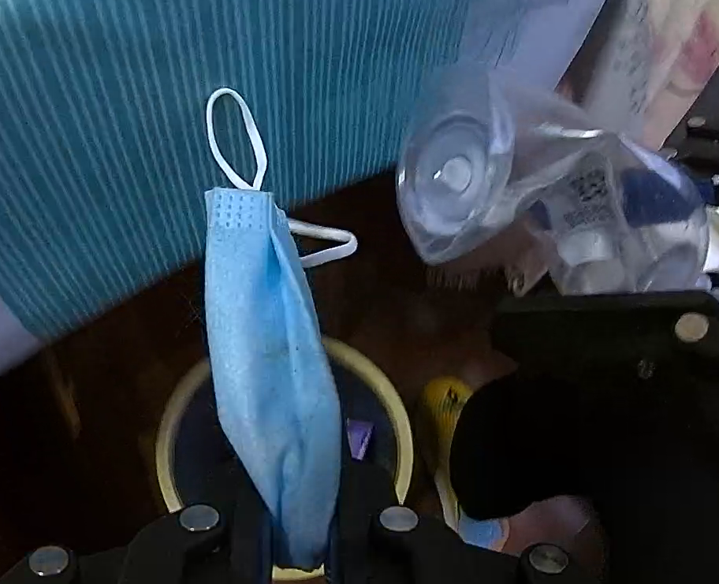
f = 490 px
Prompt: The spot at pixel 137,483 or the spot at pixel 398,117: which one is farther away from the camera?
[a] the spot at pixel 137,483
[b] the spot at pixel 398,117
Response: a

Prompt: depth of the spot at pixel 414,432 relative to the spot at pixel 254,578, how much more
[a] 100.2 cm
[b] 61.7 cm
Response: b

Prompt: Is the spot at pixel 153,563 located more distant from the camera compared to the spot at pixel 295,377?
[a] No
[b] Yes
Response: a

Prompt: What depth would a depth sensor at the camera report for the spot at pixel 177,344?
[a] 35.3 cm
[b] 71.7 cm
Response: b

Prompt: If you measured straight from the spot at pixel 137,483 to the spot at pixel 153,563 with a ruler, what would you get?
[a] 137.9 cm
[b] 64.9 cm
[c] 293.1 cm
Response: b

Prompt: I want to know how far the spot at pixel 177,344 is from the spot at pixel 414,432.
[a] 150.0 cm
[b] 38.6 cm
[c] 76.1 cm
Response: b

